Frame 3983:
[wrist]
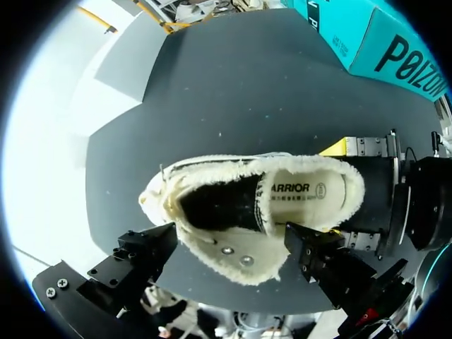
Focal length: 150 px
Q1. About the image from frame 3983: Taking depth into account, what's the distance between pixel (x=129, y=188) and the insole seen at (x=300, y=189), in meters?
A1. 0.305

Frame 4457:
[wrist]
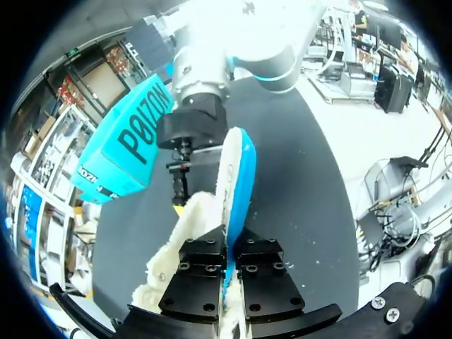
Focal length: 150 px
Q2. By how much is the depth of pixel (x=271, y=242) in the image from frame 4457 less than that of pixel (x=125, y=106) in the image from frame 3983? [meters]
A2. 0.175

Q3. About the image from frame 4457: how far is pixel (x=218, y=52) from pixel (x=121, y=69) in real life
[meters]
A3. 3.864

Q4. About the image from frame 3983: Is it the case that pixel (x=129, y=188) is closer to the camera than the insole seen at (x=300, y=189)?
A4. no

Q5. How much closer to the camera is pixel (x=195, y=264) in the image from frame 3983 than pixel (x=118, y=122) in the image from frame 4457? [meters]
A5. 0.061

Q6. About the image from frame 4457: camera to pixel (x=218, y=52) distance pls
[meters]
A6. 0.179

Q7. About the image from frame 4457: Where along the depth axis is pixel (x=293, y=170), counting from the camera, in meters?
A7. 0.235

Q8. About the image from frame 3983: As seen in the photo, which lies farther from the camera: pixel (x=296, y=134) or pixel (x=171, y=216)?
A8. pixel (x=296, y=134)

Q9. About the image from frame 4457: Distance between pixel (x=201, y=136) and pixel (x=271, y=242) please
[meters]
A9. 0.133

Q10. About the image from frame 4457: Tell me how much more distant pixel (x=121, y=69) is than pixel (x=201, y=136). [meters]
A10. 1.949

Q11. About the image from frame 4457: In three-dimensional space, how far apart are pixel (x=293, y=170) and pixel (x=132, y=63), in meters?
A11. 3.883

